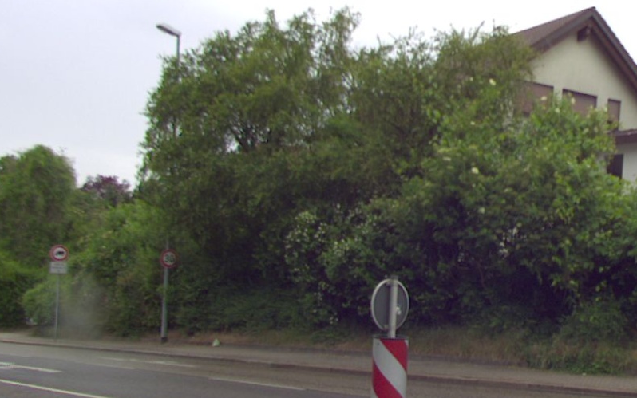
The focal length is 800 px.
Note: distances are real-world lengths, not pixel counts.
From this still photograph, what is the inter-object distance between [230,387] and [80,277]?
17774 millimetres

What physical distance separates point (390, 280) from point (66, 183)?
121 ft

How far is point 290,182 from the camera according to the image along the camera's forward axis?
71.4 ft

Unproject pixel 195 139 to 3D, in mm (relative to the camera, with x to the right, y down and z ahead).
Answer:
(-3403, -1600, 23790)

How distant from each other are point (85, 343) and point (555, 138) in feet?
70.7

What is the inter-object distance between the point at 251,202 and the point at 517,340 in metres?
9.35

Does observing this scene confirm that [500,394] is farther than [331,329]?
No

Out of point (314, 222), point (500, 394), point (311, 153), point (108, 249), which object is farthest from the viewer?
point (108, 249)

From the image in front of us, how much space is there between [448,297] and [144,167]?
39.1ft

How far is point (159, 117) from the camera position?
25917mm

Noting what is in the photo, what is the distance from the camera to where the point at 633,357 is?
14.4 metres

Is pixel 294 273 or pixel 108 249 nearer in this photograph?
pixel 294 273

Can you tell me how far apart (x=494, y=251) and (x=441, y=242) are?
3.97 ft

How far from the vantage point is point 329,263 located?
2064 centimetres

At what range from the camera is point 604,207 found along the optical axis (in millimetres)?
15770

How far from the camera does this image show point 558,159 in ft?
59.7

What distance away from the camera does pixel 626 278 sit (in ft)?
53.0

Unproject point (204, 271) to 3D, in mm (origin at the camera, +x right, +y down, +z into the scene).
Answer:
(-3705, 2396, 27475)

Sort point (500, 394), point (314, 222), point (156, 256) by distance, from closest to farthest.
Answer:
point (500, 394) → point (314, 222) → point (156, 256)

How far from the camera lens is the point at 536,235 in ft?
52.2

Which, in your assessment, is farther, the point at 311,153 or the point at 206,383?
the point at 311,153

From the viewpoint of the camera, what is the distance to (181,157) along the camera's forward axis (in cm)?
2550

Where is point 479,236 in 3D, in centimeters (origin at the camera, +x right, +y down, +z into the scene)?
(343, 76, 1675)
